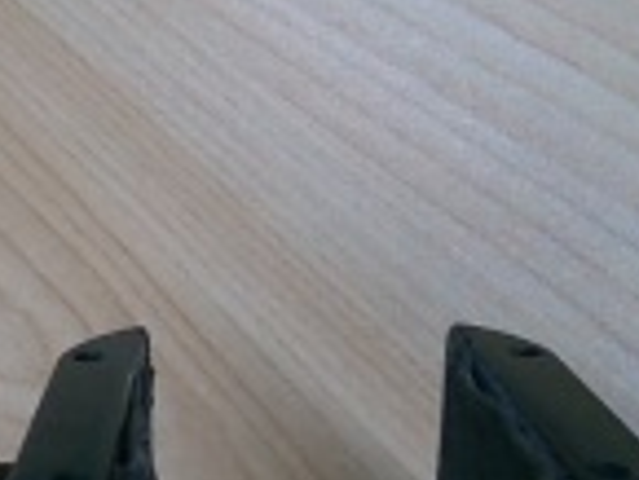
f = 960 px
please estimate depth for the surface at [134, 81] 15.5 centimetres.
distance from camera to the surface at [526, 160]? 14.4 centimetres.
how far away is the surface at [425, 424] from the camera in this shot 13.0 centimetres.
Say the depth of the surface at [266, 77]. 15.3 centimetres.
